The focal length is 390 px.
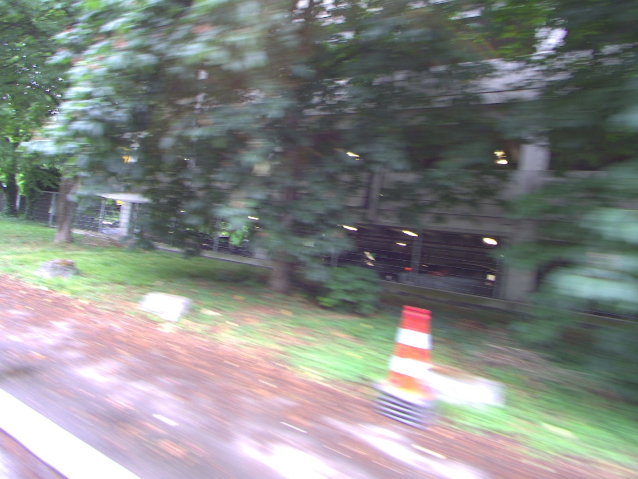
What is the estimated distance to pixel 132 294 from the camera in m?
6.74

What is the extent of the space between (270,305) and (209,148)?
285 cm

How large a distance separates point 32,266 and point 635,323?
1016cm

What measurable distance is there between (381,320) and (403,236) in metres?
12.8

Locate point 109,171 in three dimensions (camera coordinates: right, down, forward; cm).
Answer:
(-292, -91, 539)

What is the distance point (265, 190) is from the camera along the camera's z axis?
5.13 m

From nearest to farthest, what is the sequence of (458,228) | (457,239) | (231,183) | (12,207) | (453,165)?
(231,183) < (453,165) < (458,228) < (457,239) < (12,207)

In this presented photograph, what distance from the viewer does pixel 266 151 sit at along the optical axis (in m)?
4.71

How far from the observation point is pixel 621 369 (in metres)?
4.11

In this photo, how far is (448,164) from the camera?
5.55m

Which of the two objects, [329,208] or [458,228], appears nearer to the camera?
[329,208]

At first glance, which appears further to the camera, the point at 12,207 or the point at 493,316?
the point at 12,207

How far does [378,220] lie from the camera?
11.9 metres

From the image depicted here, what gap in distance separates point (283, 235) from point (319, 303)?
1.46 metres

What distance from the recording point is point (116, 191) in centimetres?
534

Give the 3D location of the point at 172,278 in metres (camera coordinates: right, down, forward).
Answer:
(-3.16, 0.79, 8.30)

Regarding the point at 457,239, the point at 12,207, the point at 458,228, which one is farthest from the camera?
the point at 12,207

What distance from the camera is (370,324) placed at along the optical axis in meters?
6.44

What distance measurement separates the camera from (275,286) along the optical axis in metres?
7.84

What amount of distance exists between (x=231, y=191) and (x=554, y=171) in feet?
14.0

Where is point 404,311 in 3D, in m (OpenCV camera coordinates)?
(1.72, 1.39, 7.96)

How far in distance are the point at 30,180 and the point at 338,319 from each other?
68.0ft

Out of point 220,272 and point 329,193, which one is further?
point 220,272
